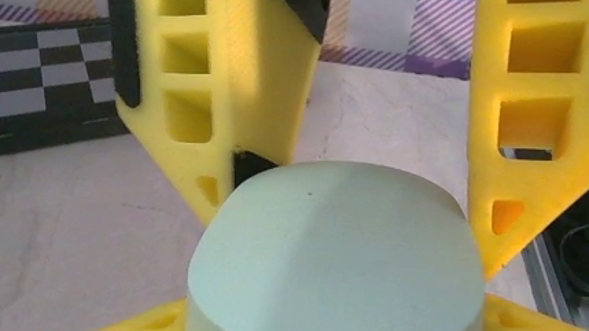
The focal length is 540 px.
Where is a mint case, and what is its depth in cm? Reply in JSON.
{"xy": [328, 232], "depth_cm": 7.5}
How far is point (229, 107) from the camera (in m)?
0.096
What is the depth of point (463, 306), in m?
0.066
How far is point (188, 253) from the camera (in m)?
0.406
